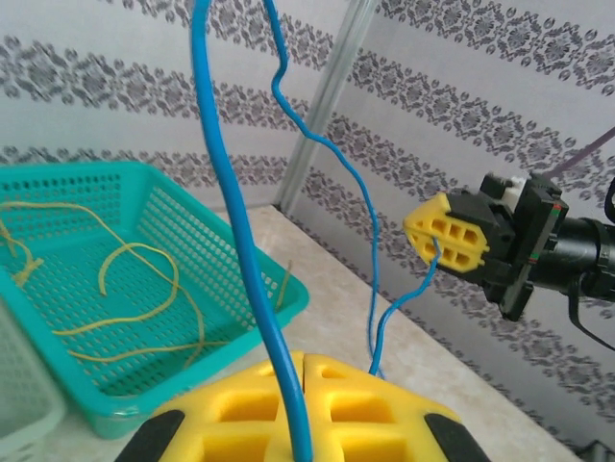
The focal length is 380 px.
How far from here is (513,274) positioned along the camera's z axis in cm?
27.1

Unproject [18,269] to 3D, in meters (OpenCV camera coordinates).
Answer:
(-0.333, 0.042, 0.440)

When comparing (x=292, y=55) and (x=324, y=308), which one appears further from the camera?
(x=292, y=55)

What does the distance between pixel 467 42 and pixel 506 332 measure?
495 mm

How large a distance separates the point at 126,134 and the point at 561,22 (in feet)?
2.176

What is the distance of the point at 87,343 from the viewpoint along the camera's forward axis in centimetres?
39.9

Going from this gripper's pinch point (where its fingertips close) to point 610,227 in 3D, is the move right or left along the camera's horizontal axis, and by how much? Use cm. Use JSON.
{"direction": "right", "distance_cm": 22.1}

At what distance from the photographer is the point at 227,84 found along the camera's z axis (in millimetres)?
645

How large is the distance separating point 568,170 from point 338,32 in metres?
0.485

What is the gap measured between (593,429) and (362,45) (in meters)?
0.774

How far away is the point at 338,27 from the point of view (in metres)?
0.741

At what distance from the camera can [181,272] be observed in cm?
53.3

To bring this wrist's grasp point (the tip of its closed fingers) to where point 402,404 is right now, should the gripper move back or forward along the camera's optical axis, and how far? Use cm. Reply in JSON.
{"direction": "back", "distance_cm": 2.7}

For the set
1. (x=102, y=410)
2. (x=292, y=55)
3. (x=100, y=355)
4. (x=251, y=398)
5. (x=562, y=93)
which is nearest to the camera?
(x=251, y=398)

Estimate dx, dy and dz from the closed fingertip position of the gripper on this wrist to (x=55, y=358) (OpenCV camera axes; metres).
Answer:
(-0.174, 0.053, 0.170)

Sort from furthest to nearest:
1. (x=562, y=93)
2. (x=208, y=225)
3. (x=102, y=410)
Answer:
(x=562, y=93) → (x=208, y=225) → (x=102, y=410)

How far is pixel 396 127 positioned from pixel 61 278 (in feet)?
1.997

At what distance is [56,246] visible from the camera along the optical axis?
0.491 metres

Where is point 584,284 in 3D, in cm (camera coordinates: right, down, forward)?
(20.0, 3.5, 26.4)

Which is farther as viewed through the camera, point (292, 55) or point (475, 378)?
point (292, 55)

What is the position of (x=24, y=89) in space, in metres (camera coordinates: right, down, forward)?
(-0.334, -0.174, 0.451)

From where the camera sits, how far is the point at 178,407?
6.6 centimetres

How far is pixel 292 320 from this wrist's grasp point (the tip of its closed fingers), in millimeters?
473

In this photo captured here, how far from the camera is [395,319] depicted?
663 millimetres

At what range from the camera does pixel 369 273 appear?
0.811 m

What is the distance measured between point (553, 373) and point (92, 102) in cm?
81.0

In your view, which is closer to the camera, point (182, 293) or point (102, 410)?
point (102, 410)
